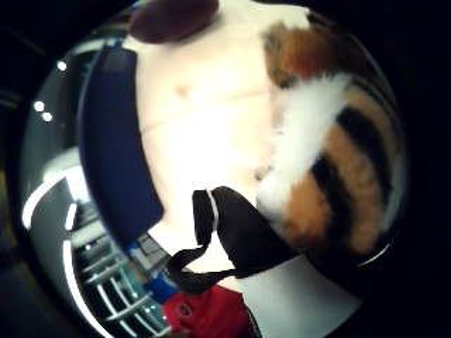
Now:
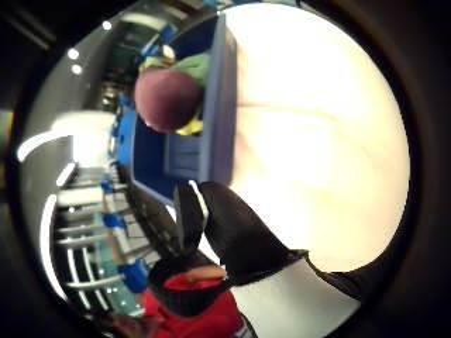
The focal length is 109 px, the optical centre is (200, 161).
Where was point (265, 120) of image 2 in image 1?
[163, 146]
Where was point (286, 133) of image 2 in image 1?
[185, 157]
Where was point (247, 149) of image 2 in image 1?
[161, 182]
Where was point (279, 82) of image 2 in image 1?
[167, 85]
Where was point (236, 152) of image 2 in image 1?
[155, 185]
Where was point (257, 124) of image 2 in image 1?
[158, 153]
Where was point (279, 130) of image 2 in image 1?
[178, 155]
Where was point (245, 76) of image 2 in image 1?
[141, 95]
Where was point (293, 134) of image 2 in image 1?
[194, 156]
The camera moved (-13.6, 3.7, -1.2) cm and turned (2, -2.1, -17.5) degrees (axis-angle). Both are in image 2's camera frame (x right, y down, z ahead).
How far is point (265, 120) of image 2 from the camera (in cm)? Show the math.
Match in image 1: (163, 146)
Lens distortion: too large to triangulate
Depth ≈ 14.8 cm
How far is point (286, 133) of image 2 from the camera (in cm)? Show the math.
Match in image 1: (185, 157)
Lens distortion: too large to triangulate
Depth ≈ 13.0 cm
